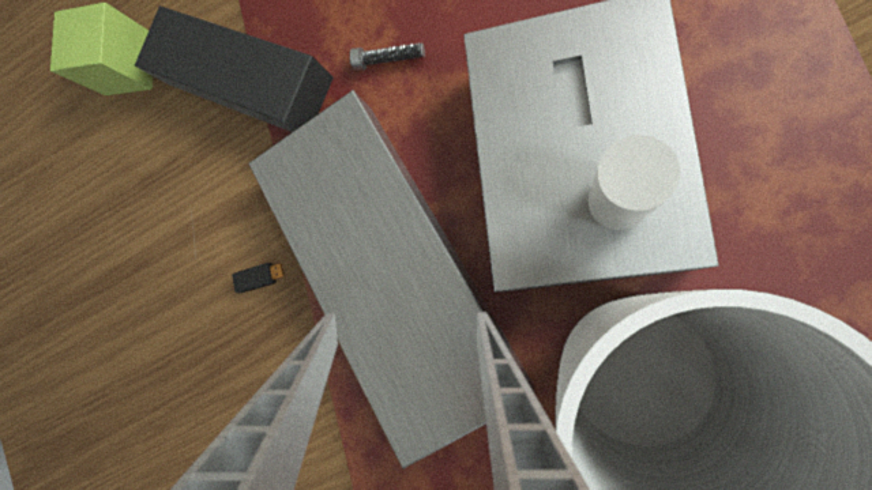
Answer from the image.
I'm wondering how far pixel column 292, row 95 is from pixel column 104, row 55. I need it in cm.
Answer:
12.7
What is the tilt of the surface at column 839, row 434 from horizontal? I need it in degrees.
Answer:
90
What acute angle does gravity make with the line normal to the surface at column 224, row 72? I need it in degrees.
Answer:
0
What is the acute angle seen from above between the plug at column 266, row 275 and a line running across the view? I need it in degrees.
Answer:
14
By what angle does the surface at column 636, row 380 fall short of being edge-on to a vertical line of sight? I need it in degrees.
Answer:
90
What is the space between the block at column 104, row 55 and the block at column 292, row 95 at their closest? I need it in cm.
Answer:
1.4
